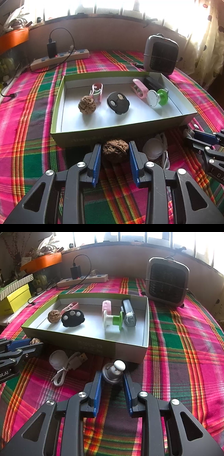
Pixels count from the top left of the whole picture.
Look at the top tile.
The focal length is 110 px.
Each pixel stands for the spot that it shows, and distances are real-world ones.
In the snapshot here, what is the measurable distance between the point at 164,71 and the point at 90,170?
0.355 m

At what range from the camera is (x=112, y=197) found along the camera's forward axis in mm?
93

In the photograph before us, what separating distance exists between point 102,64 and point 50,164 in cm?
33.7

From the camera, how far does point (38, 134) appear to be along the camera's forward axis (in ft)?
0.464

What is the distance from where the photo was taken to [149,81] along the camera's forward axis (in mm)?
228

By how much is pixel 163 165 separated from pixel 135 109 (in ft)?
0.365

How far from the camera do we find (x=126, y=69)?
12.73 inches

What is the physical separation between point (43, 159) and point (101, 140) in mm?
89

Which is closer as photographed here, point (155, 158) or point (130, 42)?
point (155, 158)

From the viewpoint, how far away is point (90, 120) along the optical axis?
166mm

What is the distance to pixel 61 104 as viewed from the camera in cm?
17.0

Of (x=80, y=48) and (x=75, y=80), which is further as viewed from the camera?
(x=80, y=48)

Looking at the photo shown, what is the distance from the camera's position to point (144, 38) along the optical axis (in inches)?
19.76

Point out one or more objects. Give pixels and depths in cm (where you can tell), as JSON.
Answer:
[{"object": "shallow green cardboard tray", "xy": [115, 136]}, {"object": "brown walnut", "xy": [115, 152], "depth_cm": 10.3}]

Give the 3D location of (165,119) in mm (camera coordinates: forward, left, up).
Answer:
(135, -75, -10)

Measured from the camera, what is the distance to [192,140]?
125mm

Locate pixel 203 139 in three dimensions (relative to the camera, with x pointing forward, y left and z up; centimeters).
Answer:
(12.7, -15.7, -4.4)

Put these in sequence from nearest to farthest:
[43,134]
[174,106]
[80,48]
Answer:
[43,134]
[174,106]
[80,48]
